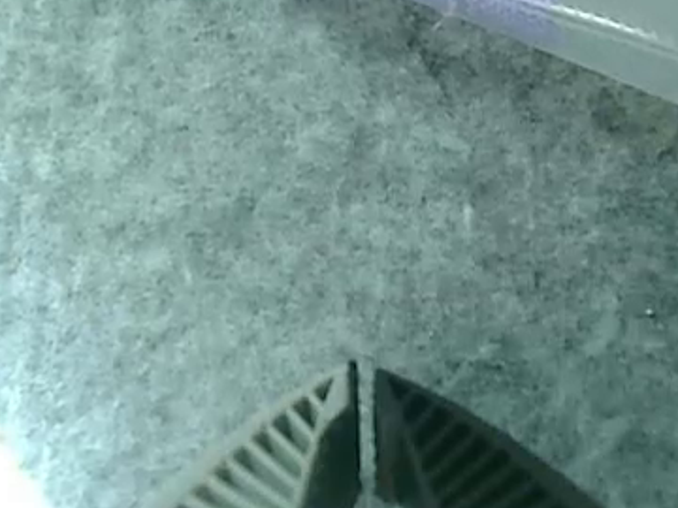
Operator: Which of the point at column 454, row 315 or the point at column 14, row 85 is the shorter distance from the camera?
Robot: I'd say the point at column 454, row 315.
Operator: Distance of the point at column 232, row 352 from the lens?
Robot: 16.4 cm or so.
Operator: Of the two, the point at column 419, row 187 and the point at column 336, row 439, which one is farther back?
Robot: The point at column 419, row 187, it's more distant.
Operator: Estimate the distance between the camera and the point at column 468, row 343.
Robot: Looks like 15.7 cm.
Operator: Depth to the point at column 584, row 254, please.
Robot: It's roughly 15.8 cm from the lens.
